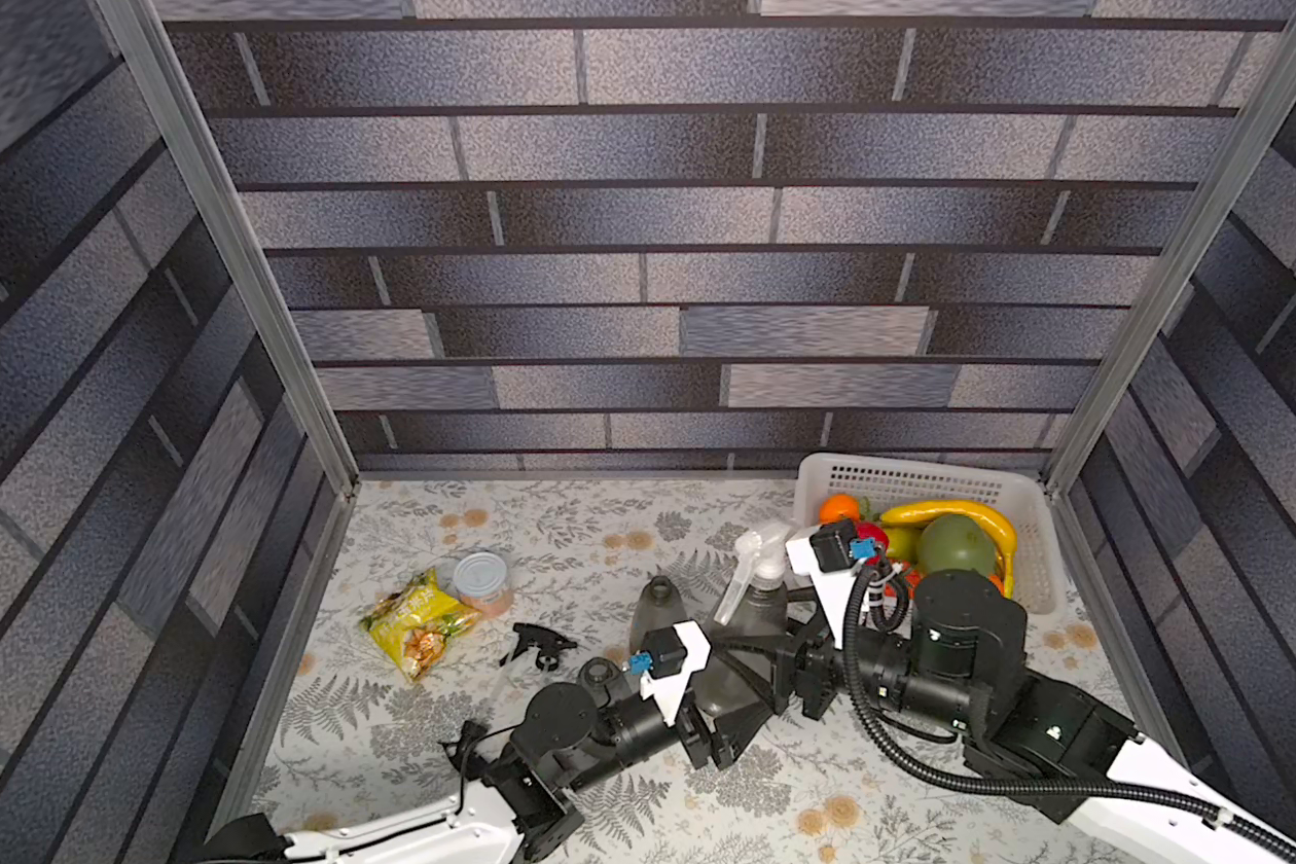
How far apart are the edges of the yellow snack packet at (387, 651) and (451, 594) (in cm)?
11.0
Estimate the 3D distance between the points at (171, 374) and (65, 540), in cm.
24.0
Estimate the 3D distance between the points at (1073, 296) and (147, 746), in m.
1.273
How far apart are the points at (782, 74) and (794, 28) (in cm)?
4.5
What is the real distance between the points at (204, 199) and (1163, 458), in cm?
126.6
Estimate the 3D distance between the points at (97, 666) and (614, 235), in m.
0.753
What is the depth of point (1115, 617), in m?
1.117
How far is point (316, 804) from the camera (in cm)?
89.3
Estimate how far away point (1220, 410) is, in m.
0.915
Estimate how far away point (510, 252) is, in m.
0.983
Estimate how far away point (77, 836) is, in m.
0.707
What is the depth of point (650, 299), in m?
1.039
